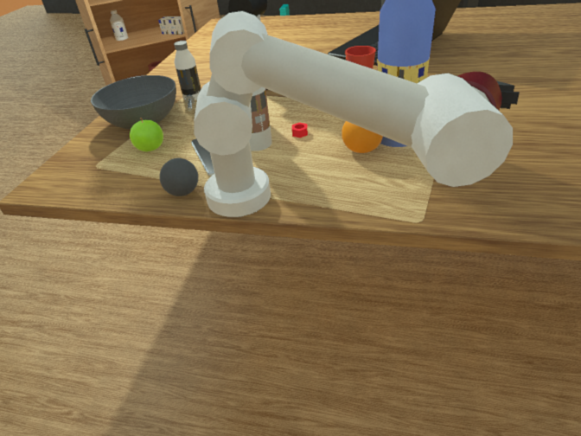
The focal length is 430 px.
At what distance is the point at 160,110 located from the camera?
3.095 ft

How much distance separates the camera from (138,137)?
2.827 ft

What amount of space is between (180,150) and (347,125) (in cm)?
34.9

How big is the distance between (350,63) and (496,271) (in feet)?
3.898

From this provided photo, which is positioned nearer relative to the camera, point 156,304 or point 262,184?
point 262,184

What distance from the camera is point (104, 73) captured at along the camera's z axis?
214.1 cm

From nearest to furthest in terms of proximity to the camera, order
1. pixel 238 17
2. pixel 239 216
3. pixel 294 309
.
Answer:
pixel 238 17 → pixel 239 216 → pixel 294 309

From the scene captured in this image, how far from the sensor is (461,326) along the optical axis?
4.257 feet

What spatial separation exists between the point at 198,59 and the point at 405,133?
1.049 meters

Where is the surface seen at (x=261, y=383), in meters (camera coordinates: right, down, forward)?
(-0.081, 0.458, 1.201)

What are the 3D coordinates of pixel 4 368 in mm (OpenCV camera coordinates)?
(-871, 459, 1298)

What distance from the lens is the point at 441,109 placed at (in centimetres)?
41.8

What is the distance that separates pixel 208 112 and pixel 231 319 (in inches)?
36.05

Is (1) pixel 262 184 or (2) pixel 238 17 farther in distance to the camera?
(1) pixel 262 184

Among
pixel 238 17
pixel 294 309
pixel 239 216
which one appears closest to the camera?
pixel 238 17

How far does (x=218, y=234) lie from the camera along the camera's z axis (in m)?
1.709

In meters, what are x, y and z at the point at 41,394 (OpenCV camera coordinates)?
(-0.713, 0.505, 1.221)

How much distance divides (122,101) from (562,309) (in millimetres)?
1366

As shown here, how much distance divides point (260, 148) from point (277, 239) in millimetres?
826

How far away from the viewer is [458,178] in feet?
1.447

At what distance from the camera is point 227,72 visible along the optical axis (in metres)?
0.565

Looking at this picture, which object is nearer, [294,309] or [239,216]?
[239,216]

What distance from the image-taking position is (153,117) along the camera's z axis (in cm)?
94.4
